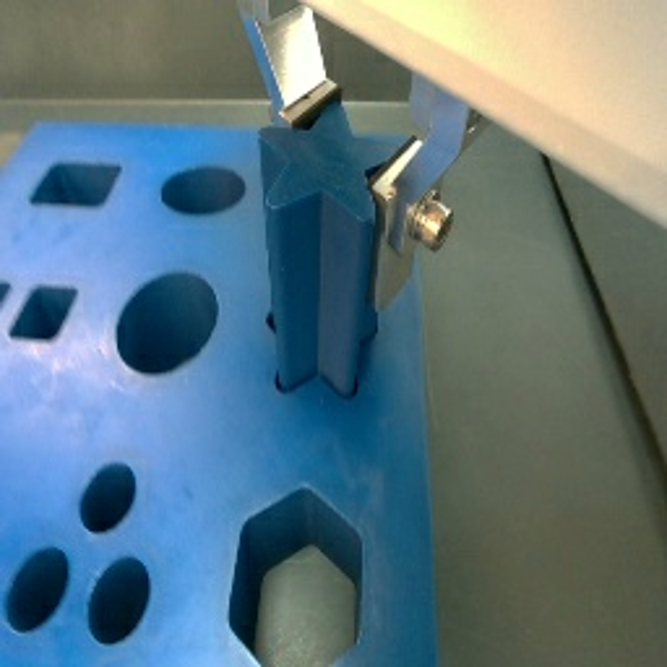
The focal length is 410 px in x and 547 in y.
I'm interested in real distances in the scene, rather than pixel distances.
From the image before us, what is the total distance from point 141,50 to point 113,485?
11.69 inches

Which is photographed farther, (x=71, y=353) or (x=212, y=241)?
(x=212, y=241)

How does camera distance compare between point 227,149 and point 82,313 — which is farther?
point 227,149

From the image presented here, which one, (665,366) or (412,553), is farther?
(665,366)

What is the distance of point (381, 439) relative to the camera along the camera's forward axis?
0.484 feet

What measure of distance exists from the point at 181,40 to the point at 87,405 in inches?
10.44

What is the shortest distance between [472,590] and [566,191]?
21.1cm

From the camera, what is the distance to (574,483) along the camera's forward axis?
0.620 feet

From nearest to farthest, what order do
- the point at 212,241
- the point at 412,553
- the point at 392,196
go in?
1. the point at 392,196
2. the point at 412,553
3. the point at 212,241

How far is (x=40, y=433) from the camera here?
14.7 centimetres

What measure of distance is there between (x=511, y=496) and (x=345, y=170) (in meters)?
0.140

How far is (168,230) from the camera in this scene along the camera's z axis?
19.9 cm

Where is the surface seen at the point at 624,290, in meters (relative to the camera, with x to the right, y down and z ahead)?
(0.165, -0.018, 0.223)

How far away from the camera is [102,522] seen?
0.143 metres

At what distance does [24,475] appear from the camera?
0.456 ft

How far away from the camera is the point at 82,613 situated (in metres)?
0.120

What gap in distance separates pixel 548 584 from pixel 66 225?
25.4 centimetres

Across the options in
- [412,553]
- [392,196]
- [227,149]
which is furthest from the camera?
[227,149]

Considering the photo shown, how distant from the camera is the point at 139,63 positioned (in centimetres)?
33.9

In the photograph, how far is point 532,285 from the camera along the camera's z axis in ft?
0.810

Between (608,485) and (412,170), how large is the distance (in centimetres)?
16.1

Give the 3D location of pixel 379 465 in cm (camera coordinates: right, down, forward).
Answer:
(1.9, 3.5, 14.3)

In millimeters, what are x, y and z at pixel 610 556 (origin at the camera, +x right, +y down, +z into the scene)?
(123, 72, 174)
